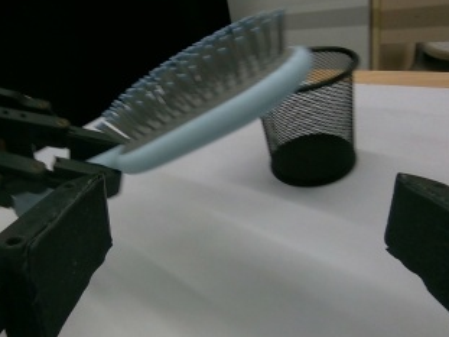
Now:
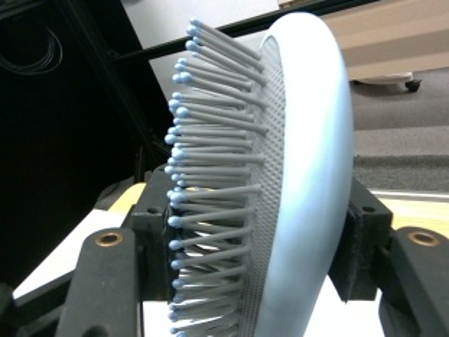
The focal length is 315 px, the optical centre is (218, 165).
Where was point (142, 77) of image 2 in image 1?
[218, 9]
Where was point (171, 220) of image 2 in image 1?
moved
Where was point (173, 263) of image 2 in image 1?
moved
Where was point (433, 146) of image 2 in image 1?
out of view
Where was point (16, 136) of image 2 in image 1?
[101, 41]
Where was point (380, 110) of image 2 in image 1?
hidden
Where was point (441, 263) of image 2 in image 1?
on the gripper
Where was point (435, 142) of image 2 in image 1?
out of view
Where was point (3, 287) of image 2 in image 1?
on the gripper
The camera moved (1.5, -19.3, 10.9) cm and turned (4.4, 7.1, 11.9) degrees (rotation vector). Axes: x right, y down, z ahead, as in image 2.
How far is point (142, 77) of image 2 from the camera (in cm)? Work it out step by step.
Match in image 1: (218, 9)
Lens distortion: small
Without the rotation = (218, 9) rotated by (-4.4, -7.1, -11.9) degrees = (150, 43)
Disparity in y = 43 − 77 = -34 px
Pixels from centre = 43 − 165 = -122 px
Depth = (focal length × move down − pixels from centre × move ahead) / disparity = (315 × (-19.3) − (-122) × 10.9) / (-34) = (-6079.5 − (-1329.8)) / (-34) = -4749.7 / (-34) = 139.7 cm
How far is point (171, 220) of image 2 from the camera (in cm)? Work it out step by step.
Match in image 1: it moved, so can't triangulate
Depth by eye ≈ 7.5 cm
